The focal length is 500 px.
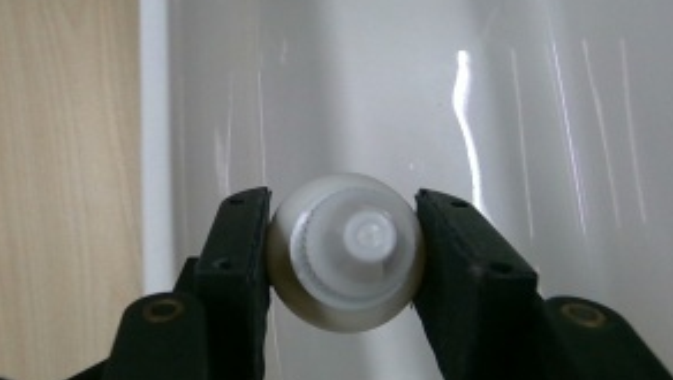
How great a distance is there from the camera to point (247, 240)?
0.082m

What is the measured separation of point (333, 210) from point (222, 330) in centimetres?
2.8

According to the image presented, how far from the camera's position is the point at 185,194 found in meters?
0.126

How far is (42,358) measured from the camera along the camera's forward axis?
0.757ft

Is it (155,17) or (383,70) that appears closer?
(155,17)

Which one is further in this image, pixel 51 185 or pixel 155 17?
pixel 51 185

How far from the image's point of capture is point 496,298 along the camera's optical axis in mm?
74

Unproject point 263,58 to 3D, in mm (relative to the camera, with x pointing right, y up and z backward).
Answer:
(-38, 68, -258)

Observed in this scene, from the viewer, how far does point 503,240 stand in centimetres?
8.4

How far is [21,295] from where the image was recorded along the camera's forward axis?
9.25 inches

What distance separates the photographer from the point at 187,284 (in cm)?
7.8

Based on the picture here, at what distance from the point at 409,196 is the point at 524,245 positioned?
5.9 cm

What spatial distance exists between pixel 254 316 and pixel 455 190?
18.9cm

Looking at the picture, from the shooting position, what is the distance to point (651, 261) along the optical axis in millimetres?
238

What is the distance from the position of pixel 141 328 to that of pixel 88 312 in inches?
7.95

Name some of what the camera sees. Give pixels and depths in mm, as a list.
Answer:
- capped bottle (346, 252): 86 mm

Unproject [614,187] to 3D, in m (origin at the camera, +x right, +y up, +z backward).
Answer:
(0.130, 0.001, -0.248)
